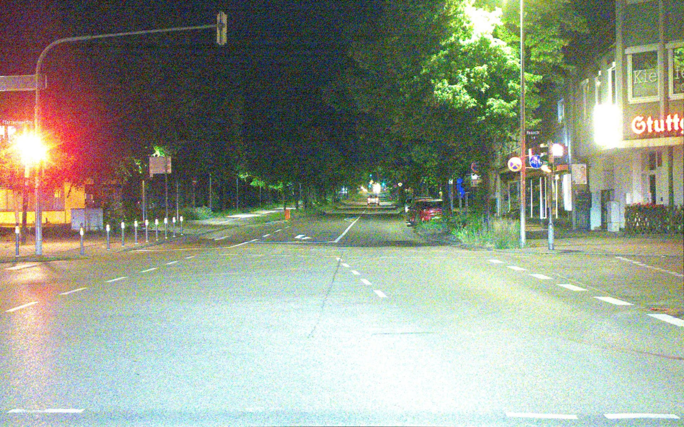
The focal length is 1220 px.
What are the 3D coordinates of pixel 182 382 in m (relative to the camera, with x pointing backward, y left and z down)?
(-9.98, 1.29, 1.41)

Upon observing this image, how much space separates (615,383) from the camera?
10.1m

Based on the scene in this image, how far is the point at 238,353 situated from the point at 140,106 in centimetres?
4837

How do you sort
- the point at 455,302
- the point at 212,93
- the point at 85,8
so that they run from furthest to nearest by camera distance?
the point at 212,93 > the point at 85,8 > the point at 455,302

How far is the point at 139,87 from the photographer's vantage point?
57.4 meters

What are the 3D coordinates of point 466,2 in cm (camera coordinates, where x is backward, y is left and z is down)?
(-3749, -389, -630)

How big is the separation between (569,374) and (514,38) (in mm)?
30790

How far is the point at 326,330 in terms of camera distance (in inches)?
551

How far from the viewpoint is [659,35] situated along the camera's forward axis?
39861mm

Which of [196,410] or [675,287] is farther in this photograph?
[675,287]

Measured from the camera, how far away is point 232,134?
70.4 m

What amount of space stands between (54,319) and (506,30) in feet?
90.6

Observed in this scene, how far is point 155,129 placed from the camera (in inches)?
2335

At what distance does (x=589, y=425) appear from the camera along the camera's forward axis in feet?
27.4

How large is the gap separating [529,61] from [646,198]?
1008 centimetres

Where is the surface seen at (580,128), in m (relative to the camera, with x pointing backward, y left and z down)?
(-51.84, -10.22, -3.41)

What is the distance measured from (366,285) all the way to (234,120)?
5010 cm

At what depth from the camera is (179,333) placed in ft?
44.2

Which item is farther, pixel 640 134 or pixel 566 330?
pixel 640 134

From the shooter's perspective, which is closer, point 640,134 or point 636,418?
point 636,418

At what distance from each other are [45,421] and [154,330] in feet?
18.2

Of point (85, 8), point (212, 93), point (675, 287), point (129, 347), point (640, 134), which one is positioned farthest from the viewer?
point (212, 93)

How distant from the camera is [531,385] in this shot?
32.7 ft
